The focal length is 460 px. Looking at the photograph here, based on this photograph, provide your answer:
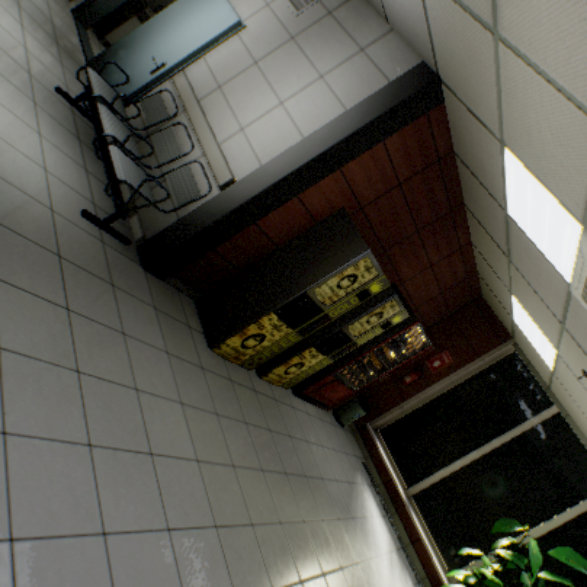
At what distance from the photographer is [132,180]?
440cm

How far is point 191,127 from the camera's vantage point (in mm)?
5350

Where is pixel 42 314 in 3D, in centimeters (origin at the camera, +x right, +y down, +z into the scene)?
(-152, 14, 313)

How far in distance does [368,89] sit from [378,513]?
19.1ft

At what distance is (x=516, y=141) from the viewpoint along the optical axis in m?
3.30

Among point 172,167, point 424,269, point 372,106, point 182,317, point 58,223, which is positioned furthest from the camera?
point 424,269

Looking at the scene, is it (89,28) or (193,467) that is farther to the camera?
(89,28)

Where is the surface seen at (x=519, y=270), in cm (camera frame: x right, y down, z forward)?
(261, -26, 505)

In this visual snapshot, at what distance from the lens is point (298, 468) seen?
17.0ft

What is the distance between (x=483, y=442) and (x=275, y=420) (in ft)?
13.2

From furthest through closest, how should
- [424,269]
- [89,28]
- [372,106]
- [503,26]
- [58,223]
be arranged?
[89,28] > [424,269] > [372,106] > [58,223] > [503,26]

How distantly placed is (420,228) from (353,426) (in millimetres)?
4055

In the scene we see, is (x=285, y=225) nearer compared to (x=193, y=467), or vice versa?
(x=193, y=467)

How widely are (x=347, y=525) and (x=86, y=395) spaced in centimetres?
380

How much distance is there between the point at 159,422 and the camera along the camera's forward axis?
11.5 feet

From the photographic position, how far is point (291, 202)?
4.73 meters

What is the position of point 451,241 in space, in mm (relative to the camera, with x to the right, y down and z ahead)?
(2261, -728, 6375)

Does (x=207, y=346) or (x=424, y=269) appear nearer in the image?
(x=207, y=346)

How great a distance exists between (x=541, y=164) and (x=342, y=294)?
95.3 inches

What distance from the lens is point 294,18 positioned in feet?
17.7

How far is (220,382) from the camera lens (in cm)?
472

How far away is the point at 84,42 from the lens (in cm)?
725

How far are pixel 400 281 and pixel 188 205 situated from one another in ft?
10.8
